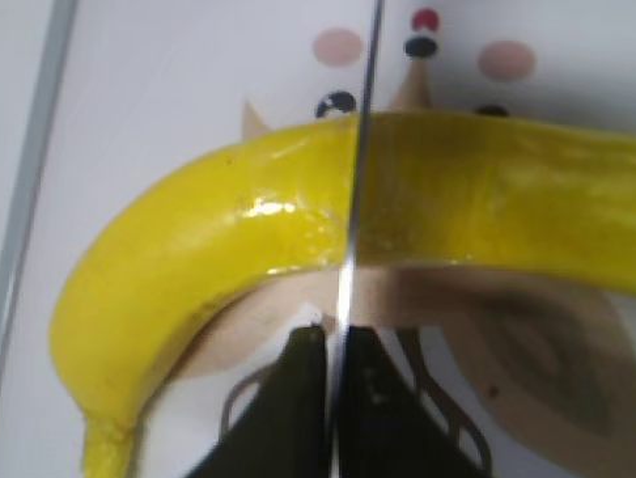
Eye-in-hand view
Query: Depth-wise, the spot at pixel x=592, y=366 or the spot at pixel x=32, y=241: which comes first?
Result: Pretty sure it's the spot at pixel x=592, y=366.
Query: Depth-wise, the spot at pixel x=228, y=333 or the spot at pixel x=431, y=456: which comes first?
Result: Pretty sure it's the spot at pixel x=431, y=456.
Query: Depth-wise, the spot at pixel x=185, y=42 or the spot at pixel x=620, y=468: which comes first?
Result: Pretty sure it's the spot at pixel x=620, y=468.
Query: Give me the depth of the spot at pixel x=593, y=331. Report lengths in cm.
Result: It's about 15.2 centimeters away.
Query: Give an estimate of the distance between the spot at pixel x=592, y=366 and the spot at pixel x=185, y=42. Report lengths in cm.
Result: They're about 13.5 centimeters apart.
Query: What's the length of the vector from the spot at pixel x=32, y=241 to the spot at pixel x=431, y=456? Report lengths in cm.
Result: About 14.9 centimeters.
